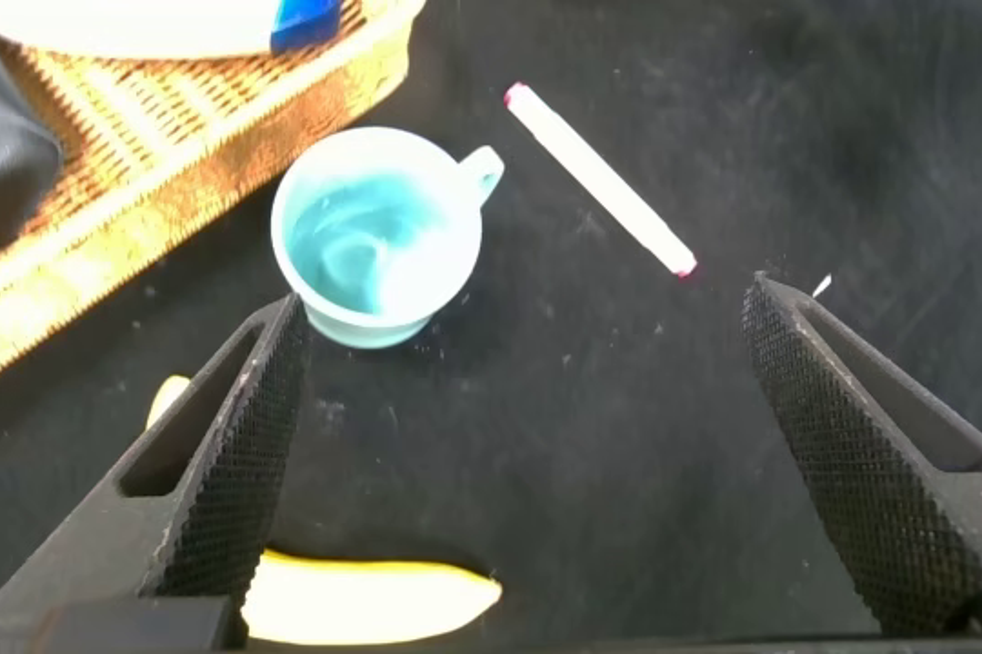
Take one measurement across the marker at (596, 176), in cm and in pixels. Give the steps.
Actual size ≈ 15.8 cm
Edge pixels: (509, 89), (691, 271)
Apparent size = √((691 - 509)² + (271 - 89)²) = 257 px
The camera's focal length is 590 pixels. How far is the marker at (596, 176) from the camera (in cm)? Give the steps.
Depth = focal length · actual size / apparent size = 590 · 15.8 / 257 = 36.3 cm
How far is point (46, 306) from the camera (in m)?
0.252
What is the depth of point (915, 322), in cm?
39.9
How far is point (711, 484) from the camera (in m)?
0.337
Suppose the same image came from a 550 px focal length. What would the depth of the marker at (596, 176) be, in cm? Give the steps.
Depth = focal length · actual size / apparent size = 550 · 15.8 / 257 = 33.8 cm
